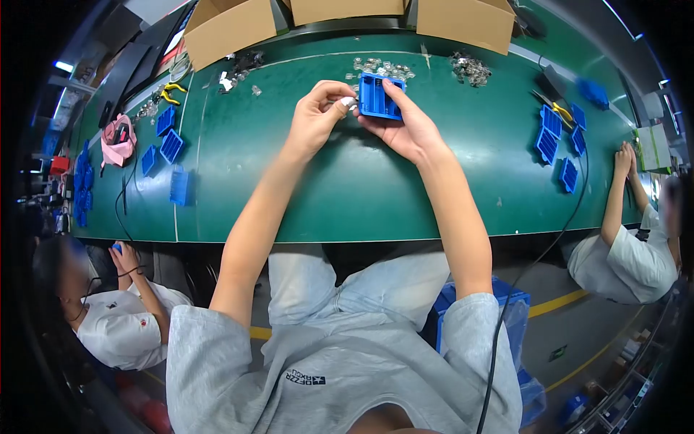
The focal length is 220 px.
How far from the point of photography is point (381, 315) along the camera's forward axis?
1.511 feet

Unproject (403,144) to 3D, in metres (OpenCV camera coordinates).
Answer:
(0.065, -0.115, 0.306)

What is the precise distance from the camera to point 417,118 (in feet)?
0.888

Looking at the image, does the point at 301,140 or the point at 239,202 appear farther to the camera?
the point at 239,202

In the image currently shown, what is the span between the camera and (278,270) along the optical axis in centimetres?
47.4

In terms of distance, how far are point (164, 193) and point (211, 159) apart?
171 millimetres

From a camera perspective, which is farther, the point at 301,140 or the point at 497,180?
the point at 497,180

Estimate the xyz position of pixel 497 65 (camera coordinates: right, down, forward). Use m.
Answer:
(0.310, -0.352, 0.327)

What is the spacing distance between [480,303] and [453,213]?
142mm

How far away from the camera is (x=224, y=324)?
8.51 inches

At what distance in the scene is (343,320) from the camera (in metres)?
0.440

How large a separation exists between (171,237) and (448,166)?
1.890 ft

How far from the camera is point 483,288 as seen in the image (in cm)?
30.1

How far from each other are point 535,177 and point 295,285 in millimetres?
585

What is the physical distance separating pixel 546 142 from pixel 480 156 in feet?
0.605

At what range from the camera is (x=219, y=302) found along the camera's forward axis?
26.4 centimetres

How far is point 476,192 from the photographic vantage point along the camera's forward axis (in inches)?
14.05

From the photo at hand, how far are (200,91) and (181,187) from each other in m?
0.235

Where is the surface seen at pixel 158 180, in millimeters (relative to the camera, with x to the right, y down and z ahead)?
(-497, -107, 375)

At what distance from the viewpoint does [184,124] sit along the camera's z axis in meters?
0.363
